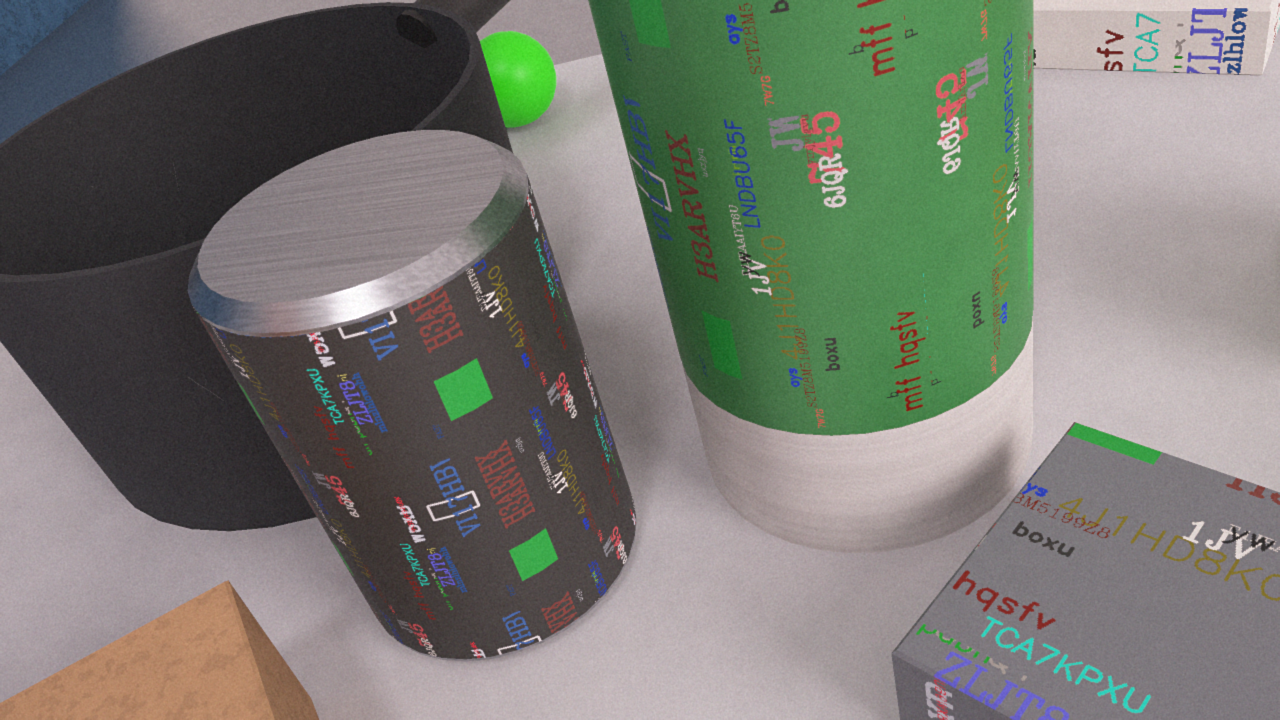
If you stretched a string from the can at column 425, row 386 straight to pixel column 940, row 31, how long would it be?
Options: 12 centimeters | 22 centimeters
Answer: 12 centimeters
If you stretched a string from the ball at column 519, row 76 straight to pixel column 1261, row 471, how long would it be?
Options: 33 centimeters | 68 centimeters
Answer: 33 centimeters
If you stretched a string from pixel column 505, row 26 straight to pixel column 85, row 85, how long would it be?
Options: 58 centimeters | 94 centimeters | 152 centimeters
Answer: 152 centimeters
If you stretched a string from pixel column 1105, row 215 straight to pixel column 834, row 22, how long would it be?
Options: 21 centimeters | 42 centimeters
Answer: 21 centimeters
